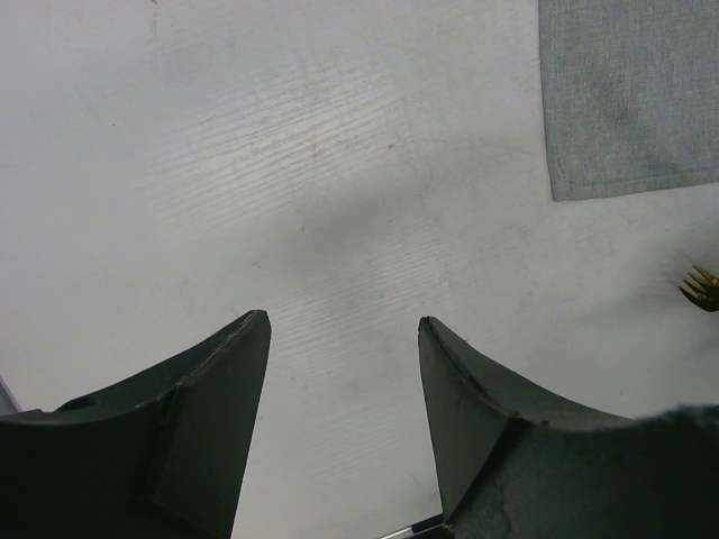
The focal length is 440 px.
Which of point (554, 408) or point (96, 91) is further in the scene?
point (96, 91)

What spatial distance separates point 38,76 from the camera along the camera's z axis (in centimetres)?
24.8

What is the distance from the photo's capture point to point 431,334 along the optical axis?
0.125m

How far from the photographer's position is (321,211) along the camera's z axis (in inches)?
10.91

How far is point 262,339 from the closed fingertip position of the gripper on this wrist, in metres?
0.027

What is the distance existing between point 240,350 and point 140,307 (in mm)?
196

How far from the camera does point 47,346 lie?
28.2 cm

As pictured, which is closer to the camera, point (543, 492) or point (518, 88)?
point (543, 492)

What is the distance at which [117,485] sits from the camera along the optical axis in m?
0.060

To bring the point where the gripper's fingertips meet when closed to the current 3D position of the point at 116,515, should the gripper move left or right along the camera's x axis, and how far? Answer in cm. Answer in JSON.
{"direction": "left", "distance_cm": 3.0}

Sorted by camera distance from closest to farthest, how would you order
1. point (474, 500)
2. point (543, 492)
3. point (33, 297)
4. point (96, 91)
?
point (543, 492), point (474, 500), point (96, 91), point (33, 297)

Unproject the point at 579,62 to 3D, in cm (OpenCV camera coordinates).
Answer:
(13.7, -13.1, 26.9)

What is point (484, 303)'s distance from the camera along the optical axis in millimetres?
299

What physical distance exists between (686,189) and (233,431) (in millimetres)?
325

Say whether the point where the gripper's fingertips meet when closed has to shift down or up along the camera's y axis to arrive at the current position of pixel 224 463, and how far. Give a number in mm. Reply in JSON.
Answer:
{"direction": "down", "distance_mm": 28}

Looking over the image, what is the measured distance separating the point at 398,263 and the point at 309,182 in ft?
0.251

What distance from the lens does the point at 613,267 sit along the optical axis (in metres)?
0.301

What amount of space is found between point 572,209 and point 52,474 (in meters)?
0.304

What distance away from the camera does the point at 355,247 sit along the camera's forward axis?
0.284 meters

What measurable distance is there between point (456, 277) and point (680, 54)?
19.6cm

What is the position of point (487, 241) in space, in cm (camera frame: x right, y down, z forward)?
(8.5, -2.1, 29.0)

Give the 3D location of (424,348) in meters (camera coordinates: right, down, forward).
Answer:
(0.021, 0.023, 0.137)

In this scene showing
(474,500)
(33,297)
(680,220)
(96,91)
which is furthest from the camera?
(680,220)

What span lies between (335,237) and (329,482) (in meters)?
0.180

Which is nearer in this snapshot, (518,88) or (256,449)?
(518,88)

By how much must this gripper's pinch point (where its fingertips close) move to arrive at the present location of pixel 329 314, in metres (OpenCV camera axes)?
(-0.013, 0.010, 0.143)

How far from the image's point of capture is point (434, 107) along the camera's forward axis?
0.268 metres
